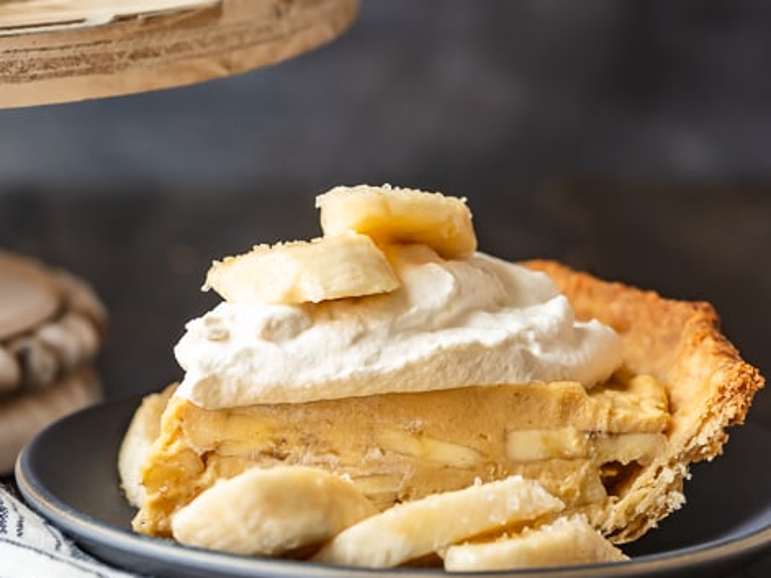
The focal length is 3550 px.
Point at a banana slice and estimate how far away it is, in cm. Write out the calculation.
Location: (439, 521)
Endpoints: (315, 557), (557, 498)
Size in pixels = sqrt((557 - 315)**2 + (557 - 498)**2) = 249 px
Real size ~ 4.9 cm
Depth = focal length * real size / size in pixels = 3550 * 4.9 / 249 = 69.9 cm
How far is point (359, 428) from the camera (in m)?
0.710
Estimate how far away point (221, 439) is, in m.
0.712
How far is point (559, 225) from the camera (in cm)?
107.2
